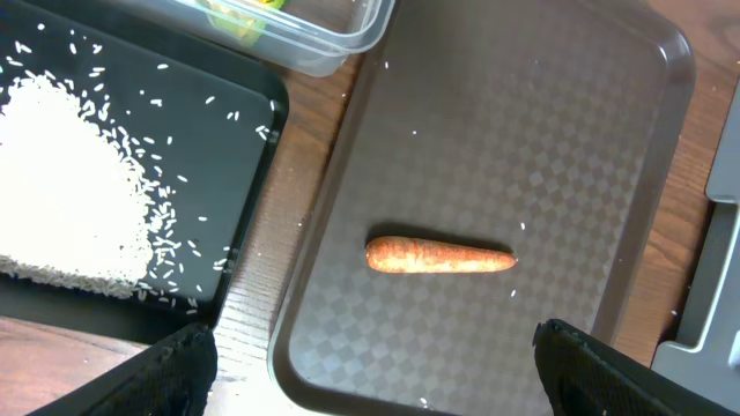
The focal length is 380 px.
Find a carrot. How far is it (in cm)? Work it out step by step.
Location: (399, 254)
Endpoints: (440, 272), (441, 243)
Size in the image = sqrt((441 - 440)^2 + (272 - 243)^2) = 29 px
Actual size: about 2.3 cm
Distance from the camera = focal length * actual size / size in the image = 380 * 2.3 / 29 = 30.1 cm
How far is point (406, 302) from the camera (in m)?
0.310
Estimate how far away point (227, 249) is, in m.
0.272
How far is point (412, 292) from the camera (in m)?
0.310
